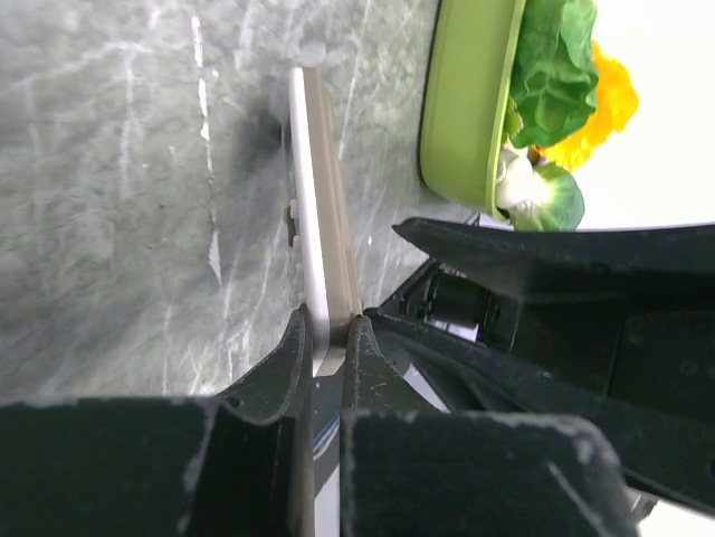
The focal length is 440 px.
* **camera-to-pixel (314, 245) distance (centimetres):** 14.9
* **est. distance pixel (314, 245) to pixel (322, 143) (centimetres):** 4.5
* **pixel (426, 304)/pixel (120, 69) farther from lens:** pixel (426, 304)
* **distance from camera to pixel (455, 358) (centimetres):** 14.6
* **pixel (322, 143) depth from viewpoint (centimetres):** 16.8
* **viewer distance to pixel (580, 162) (centimetres):** 54.4
